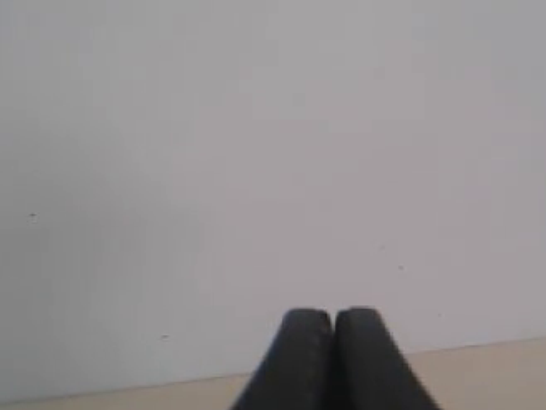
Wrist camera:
Let me know the depth of the spot at pixel (281, 20). In inches, please. Maybe 25.0 inches.
Let me know the depth of the spot at pixel (533, 0). In inches, please. Maybe 24.6 inches.
Let me know the depth of the spot at pixel (281, 27). In inches, please. Maybe 25.1 inches.
Let me know the depth of the spot at pixel (135, 63). In inches, please. Maybe 25.7 inches.
Let me know the depth of the spot at pixel (365, 39). In inches, please. Maybe 25.1 inches.
